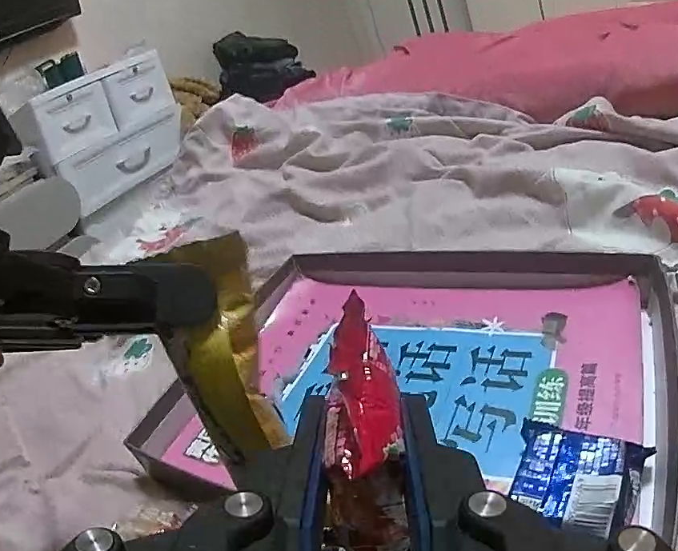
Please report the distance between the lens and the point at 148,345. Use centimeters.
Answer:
Depth: 43.7cm.
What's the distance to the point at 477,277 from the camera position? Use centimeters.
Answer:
The camera is 36.2cm from the point at 477,277.
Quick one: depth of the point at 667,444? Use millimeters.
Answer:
The depth is 187mm.
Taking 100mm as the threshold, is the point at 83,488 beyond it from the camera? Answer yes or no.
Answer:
yes
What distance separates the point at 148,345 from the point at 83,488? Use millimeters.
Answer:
It's about 172mm.
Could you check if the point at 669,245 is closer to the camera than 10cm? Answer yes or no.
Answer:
no
